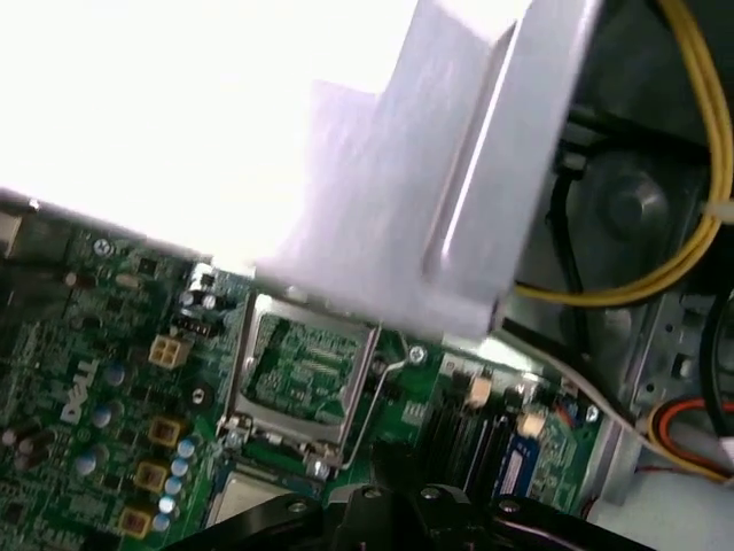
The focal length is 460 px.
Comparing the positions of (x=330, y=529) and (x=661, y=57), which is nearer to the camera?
(x=330, y=529)

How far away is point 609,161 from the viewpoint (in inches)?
7.65

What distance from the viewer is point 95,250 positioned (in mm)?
183

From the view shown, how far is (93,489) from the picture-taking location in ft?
0.59

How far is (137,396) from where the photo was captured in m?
0.18

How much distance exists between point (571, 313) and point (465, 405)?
65 mm

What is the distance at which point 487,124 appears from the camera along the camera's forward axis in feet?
0.13

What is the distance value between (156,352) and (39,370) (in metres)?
0.05

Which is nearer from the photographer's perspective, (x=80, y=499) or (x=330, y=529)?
(x=330, y=529)

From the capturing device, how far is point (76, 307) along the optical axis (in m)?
0.18

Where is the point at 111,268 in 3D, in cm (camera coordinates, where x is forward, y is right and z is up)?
(18.3, -10.4, 0.5)

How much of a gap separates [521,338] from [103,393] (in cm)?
16.9

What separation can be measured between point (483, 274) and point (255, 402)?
0.15 meters

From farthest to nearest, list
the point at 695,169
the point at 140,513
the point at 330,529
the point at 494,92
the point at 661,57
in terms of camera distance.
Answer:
the point at 695,169 → the point at 140,513 → the point at 661,57 → the point at 330,529 → the point at 494,92

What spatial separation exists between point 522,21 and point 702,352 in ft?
0.41

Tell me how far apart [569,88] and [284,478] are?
0.565 ft

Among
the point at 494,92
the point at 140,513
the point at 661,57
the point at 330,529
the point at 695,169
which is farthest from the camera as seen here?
the point at 695,169

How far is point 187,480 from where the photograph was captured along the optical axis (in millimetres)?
175

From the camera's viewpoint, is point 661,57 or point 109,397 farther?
point 109,397

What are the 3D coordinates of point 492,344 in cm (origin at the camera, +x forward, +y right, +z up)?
(18.7, 5.2, -2.6)

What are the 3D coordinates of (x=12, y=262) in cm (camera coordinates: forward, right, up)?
(15.6, -12.4, 0.7)

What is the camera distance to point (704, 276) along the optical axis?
0.590 ft

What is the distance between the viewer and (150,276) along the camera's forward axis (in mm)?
182
